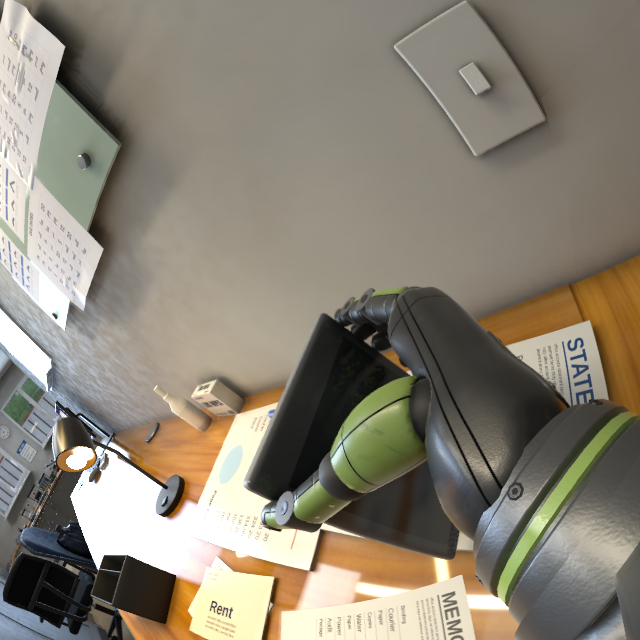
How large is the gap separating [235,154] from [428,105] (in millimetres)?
207

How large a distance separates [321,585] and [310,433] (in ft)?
0.776

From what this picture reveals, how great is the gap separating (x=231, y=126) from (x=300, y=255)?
0.175 m

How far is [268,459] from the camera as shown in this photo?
0.152 meters

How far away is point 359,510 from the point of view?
0.163 m

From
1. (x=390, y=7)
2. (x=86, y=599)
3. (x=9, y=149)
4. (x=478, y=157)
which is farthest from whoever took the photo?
(x=86, y=599)

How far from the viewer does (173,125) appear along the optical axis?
1.005ft

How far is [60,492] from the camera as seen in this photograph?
298.9cm

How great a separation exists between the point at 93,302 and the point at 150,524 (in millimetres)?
548

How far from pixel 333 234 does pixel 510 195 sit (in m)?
0.198

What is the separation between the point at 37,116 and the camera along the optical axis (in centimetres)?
28.5

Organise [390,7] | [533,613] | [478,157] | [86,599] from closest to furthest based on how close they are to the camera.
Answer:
[533,613] → [390,7] → [478,157] → [86,599]

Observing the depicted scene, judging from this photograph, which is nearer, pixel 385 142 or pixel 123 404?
pixel 385 142

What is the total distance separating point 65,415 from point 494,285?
220.1 centimetres

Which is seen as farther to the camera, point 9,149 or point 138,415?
point 138,415

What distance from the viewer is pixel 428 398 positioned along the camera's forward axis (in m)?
0.091

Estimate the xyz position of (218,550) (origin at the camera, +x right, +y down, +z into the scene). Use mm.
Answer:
(-157, 357, 403)

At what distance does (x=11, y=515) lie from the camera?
3.450 metres

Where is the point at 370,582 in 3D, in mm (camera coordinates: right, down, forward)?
(48, 248, 238)

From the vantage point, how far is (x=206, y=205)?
0.379m

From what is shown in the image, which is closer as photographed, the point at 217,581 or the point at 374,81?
the point at 374,81

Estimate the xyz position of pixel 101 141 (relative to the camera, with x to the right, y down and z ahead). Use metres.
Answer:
(-0.275, -0.225, 0.305)

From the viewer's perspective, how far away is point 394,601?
0.683 ft
